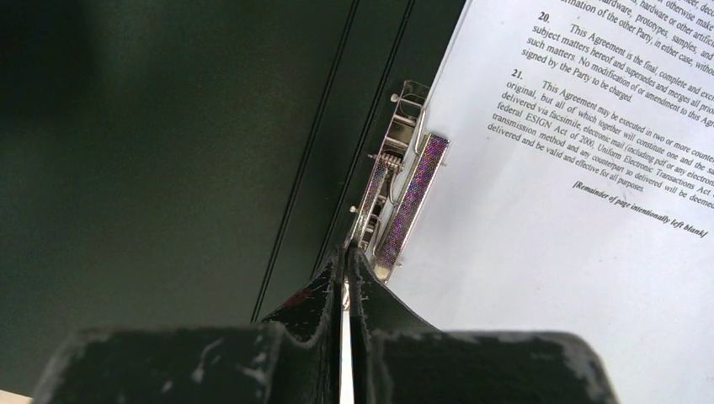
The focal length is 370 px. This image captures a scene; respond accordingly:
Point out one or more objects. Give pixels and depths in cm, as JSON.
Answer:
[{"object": "metal clip", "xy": [396, 198], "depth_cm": 15.7}]

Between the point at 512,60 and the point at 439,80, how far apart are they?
3.0 cm

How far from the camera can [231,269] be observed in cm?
16.4

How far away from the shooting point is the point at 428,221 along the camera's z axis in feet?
0.529

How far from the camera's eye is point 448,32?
13.8 centimetres

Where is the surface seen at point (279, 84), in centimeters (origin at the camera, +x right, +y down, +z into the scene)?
(-3.1, -4.7, 14.2)

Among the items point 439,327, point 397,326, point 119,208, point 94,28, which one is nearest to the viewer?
point 397,326

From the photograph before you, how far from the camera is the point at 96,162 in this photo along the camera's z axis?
0.148 m

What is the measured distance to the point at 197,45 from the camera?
0.137 m

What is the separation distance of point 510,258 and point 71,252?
7.77 inches

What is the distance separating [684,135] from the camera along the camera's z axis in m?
0.155

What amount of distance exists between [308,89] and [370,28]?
3.3cm

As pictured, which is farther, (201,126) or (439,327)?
(439,327)

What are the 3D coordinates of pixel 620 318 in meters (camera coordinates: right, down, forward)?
(0.132, 0.057, 0.181)

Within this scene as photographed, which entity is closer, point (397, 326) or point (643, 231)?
point (397, 326)

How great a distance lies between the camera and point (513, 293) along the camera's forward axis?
0.571 ft

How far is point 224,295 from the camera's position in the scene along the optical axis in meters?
0.168
